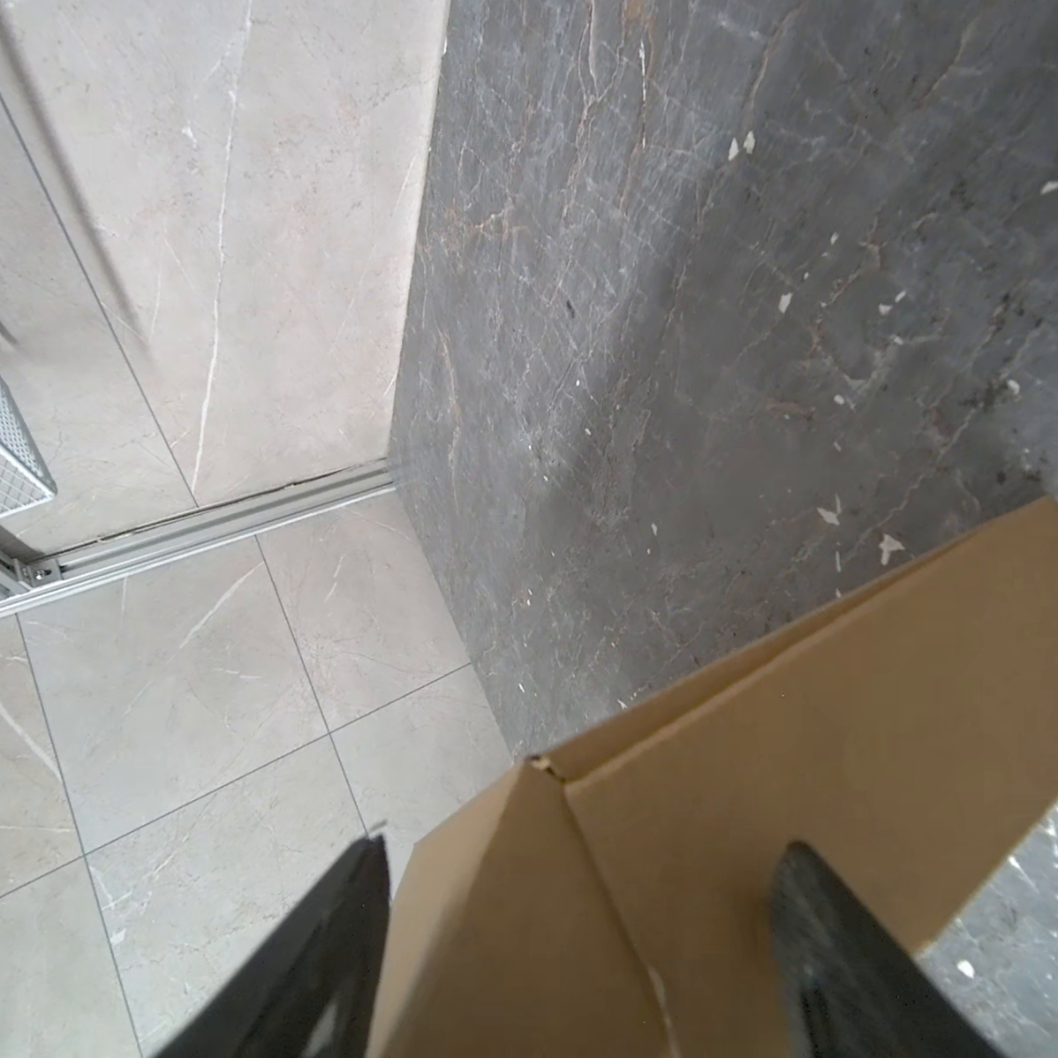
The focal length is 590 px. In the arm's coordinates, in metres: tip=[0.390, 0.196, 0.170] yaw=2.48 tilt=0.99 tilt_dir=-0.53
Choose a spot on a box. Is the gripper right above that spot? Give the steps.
Box: pixel (825, 761)
Spot straight below the gripper: (589, 868)
Offset right in the picture ≈ 0.007 m
Offset up in the picture ≈ -0.002 m
Picture right, in the arm's axes = (cos(yaw), sin(yaw)) = (cos(2.48), sin(2.48)) = (-0.789, 0.614)
Picture up, in the arm's axes = (-sin(yaw), cos(yaw)) = (-0.614, -0.789)
Move = offset right × picture right + offset up × picture up = 0.007 × (-0.789, 0.614) + (-0.002) × (-0.614, -0.789) = (-0.004, 0.006) m
Target = tip + move = (0.390, 0.196) + (-0.004, 0.006) = (0.386, 0.202) m
Distance to move = √((-0.004)² + 0.006²) = 0.007 m
Lined up (within 0.02 m)? 0.007 < 0.02, so yes
